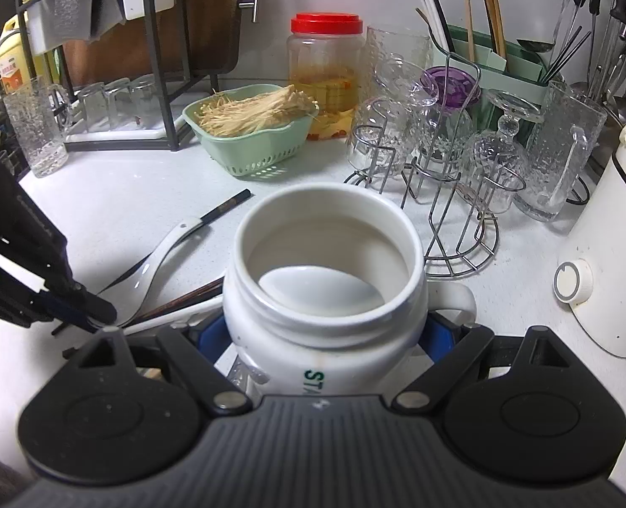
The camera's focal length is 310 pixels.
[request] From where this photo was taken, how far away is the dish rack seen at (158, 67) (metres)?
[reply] around 0.286 m
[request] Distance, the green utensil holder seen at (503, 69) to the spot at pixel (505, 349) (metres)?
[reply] around 0.339 m
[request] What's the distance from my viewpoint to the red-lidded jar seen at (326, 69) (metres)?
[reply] around 0.330 m
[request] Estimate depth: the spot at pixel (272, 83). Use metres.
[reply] around 0.450 m
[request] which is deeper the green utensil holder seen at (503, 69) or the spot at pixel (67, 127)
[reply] the spot at pixel (67, 127)
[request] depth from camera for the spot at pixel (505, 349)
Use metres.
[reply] around 0.077 m
